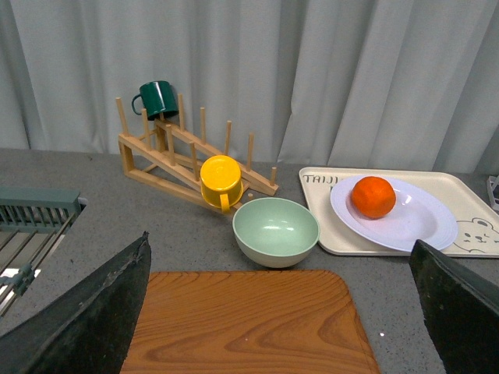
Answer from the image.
| farther target (the orange, the green cup) | the green cup |
| the plate depth | 62.3 cm |
| the orange measured width | 7.7 cm |
